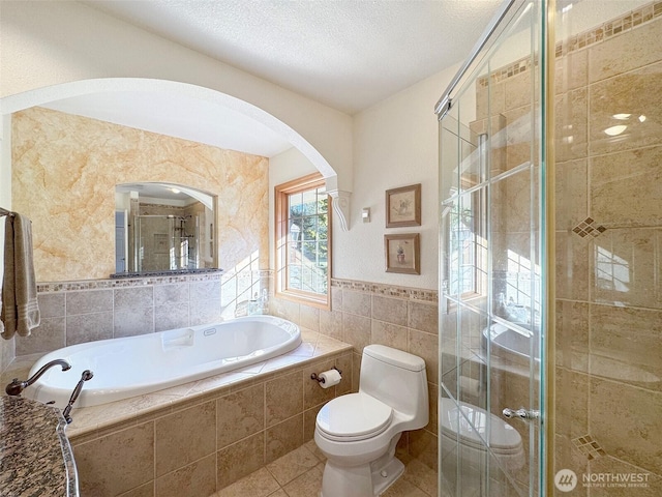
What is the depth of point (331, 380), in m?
1.993
